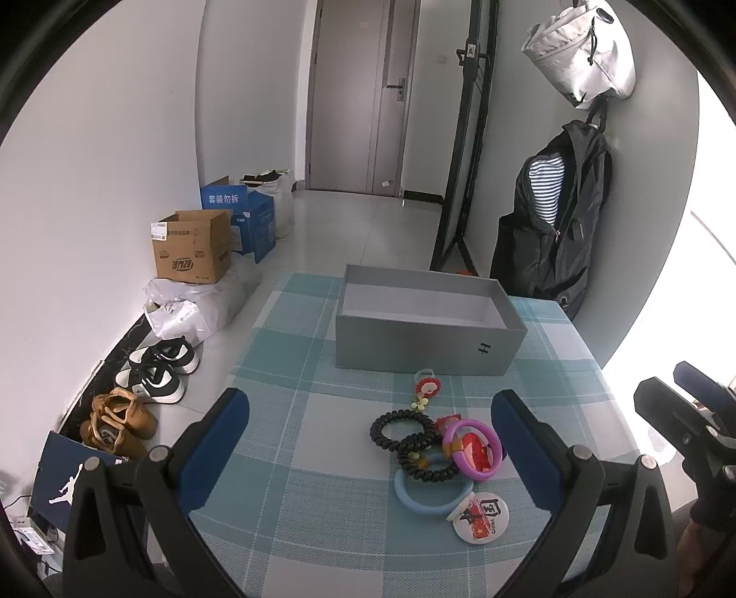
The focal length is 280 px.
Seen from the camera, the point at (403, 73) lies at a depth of 165 centimetres.
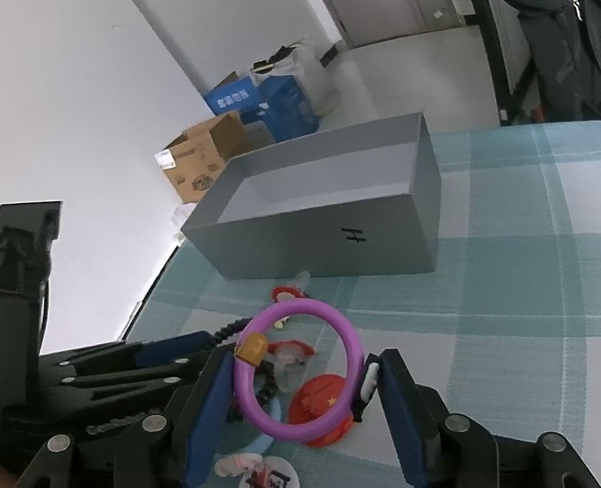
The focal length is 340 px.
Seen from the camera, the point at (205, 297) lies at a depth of 29 centimetres.
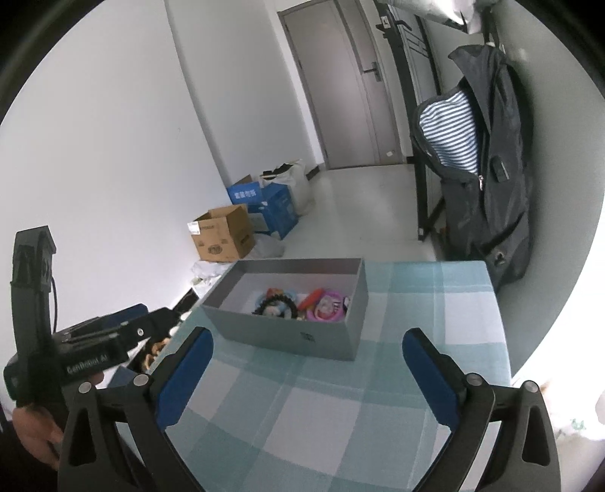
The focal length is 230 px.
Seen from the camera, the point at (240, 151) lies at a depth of 138 centimetres.
